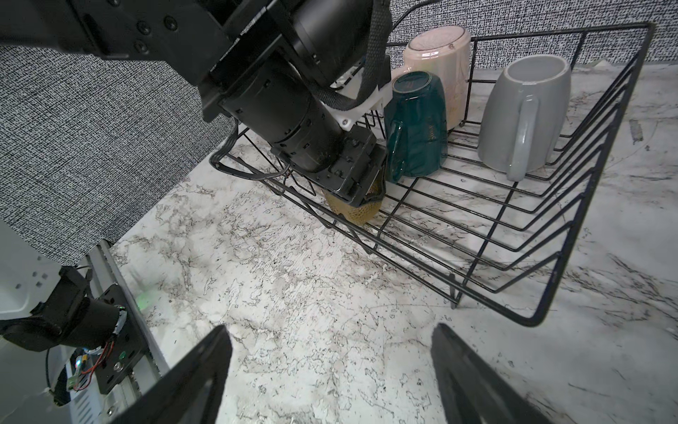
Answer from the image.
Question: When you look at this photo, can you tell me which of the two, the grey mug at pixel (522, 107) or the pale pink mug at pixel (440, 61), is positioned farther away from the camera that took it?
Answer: the pale pink mug

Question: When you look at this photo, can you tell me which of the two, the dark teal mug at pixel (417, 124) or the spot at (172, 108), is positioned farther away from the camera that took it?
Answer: the spot at (172, 108)

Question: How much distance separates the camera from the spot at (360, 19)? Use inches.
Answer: 5.5 inches

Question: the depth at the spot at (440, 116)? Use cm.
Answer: 29.5 centimetres

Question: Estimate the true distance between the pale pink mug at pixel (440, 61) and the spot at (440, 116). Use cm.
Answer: 7.1 centimetres

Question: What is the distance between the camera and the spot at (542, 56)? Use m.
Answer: 0.248 metres

